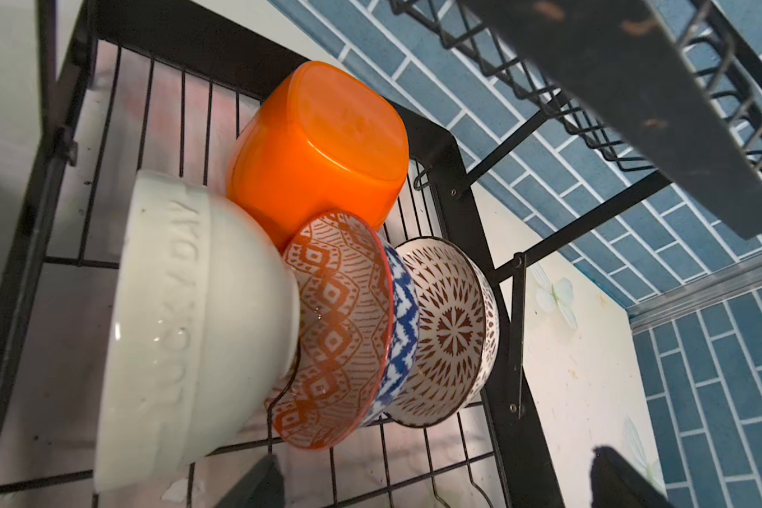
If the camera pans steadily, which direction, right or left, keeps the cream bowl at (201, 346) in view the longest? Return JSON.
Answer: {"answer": "left"}
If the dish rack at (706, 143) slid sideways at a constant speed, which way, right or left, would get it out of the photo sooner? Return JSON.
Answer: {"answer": "right"}
